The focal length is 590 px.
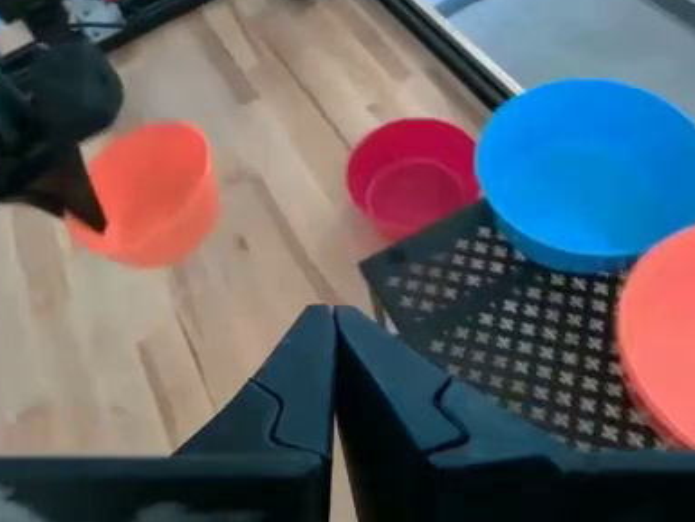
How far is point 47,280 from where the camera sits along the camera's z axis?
569 millimetres

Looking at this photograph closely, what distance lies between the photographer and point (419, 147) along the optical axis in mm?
561

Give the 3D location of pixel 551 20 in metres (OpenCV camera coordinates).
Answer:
(0.623, -0.740, 1.851)

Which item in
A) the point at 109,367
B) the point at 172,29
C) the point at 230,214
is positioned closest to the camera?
the point at 109,367

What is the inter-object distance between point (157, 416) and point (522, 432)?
473 millimetres

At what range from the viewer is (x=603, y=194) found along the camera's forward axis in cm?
36.4

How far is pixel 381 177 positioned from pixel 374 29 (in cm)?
21.9

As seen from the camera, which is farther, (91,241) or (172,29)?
(172,29)

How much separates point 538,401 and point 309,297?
0.806ft

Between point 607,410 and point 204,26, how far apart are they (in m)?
0.64

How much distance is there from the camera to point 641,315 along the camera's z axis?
313 millimetres

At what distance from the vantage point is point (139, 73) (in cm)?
70.3

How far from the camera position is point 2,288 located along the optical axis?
0.57m

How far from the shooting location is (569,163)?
37.4 centimetres

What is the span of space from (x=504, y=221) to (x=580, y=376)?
9.1cm

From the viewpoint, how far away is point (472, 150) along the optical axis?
0.53 m

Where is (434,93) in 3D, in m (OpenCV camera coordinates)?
(0.089, -0.175, 0.619)

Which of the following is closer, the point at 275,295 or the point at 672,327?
the point at 672,327

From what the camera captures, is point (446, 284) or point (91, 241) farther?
point (91, 241)

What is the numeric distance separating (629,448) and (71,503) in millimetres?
324

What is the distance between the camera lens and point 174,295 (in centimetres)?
54.3

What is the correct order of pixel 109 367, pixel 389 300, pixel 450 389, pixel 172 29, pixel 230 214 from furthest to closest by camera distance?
pixel 172 29 → pixel 230 214 → pixel 109 367 → pixel 389 300 → pixel 450 389

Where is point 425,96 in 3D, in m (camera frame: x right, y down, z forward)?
(0.079, -0.171, 0.617)
